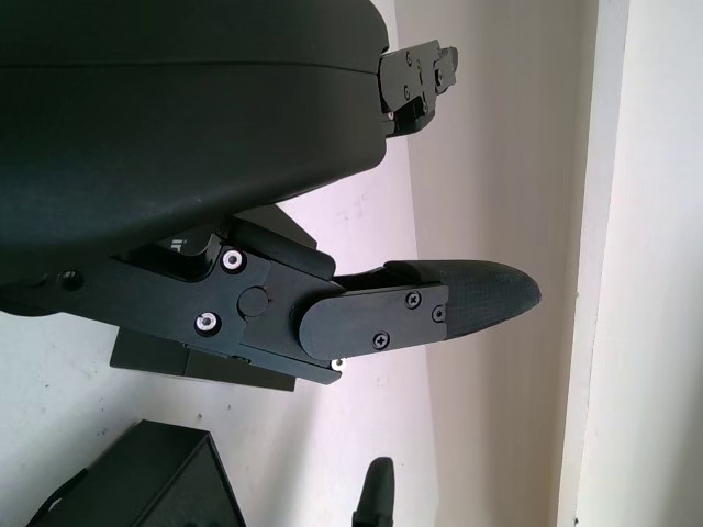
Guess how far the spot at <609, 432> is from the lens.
about 55.7 cm
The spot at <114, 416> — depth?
about 17.8 cm
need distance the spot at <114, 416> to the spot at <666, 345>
about 56.3 cm
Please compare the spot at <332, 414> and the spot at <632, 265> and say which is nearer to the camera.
the spot at <332, 414>
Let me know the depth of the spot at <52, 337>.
about 15.7 cm
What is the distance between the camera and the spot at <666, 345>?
about 49.5 cm
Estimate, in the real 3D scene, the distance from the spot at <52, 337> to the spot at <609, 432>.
about 63.2 cm
